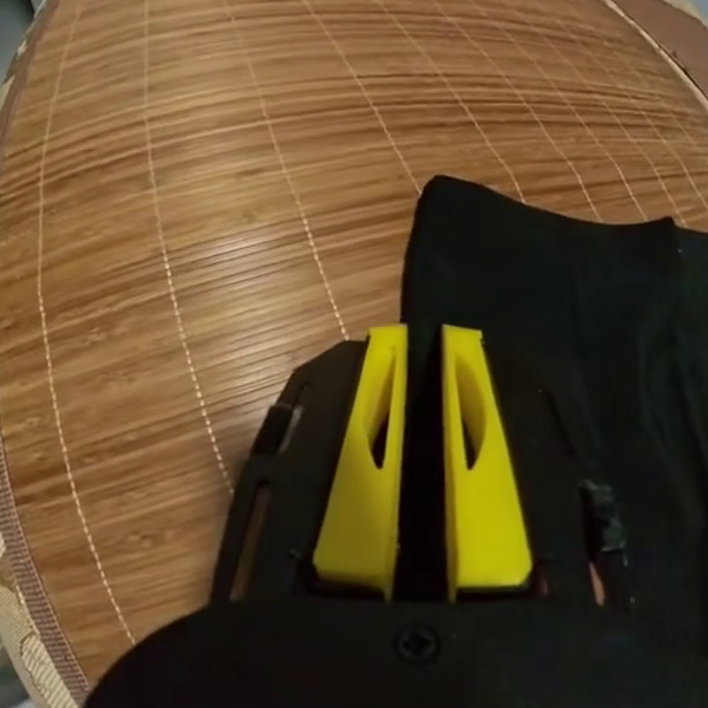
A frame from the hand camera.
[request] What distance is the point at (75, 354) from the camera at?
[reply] Approximately 24.7 cm.
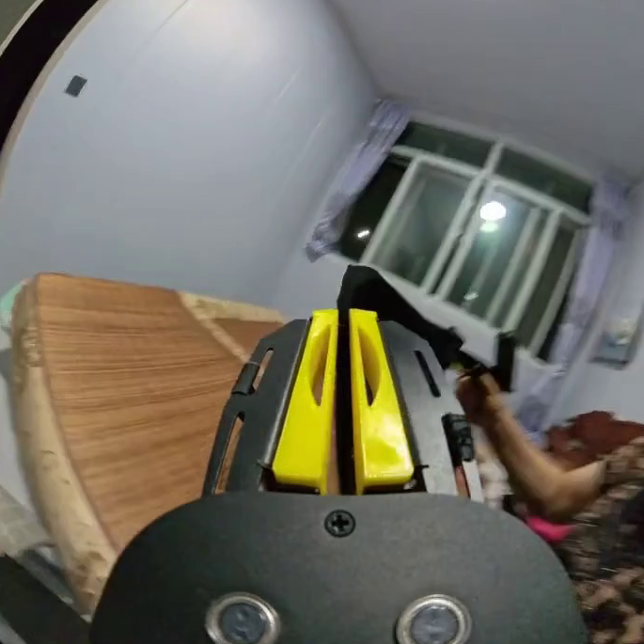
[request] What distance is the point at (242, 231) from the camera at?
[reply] Approximately 349.1 cm.
